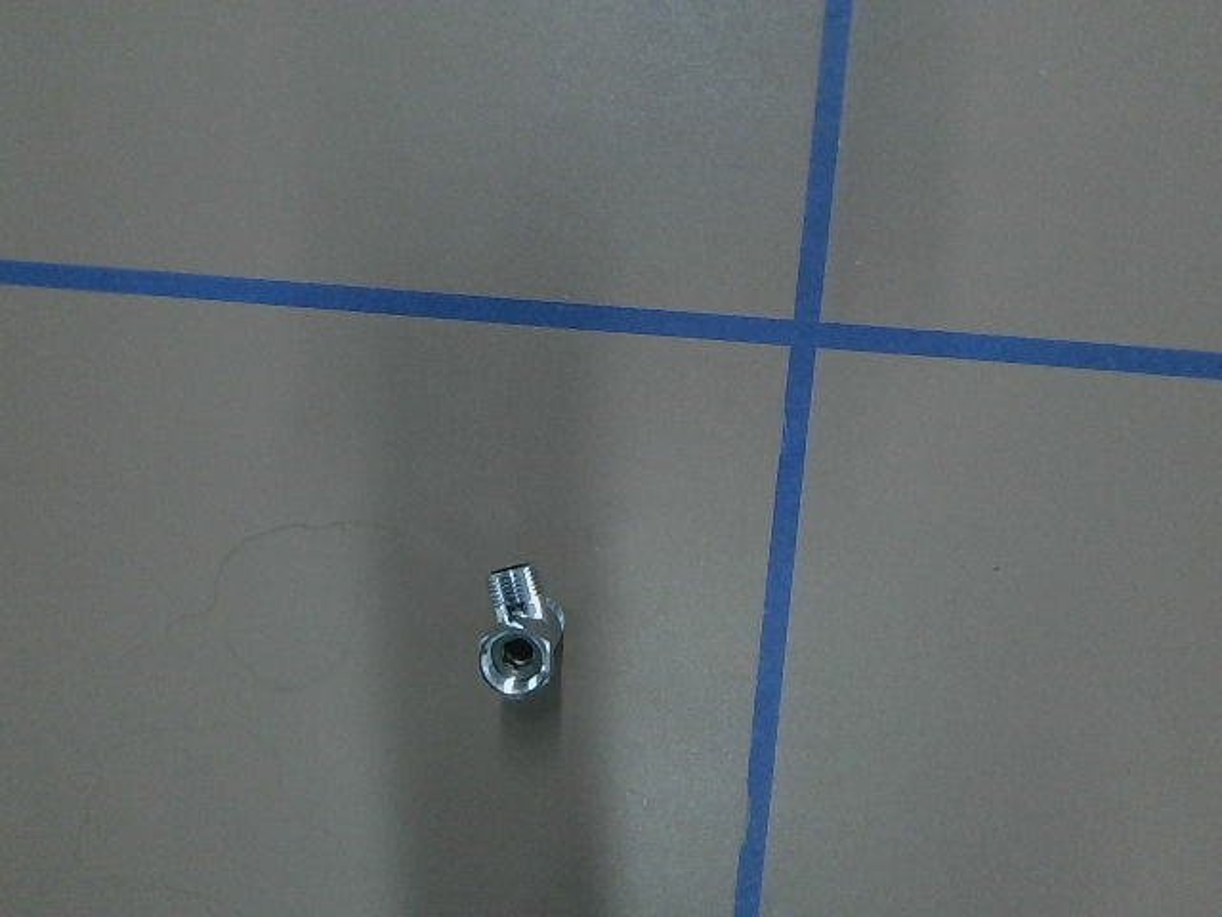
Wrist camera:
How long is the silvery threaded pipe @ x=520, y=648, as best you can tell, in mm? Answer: 47 millimetres
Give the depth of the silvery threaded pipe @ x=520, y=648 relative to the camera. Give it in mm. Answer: 318 millimetres
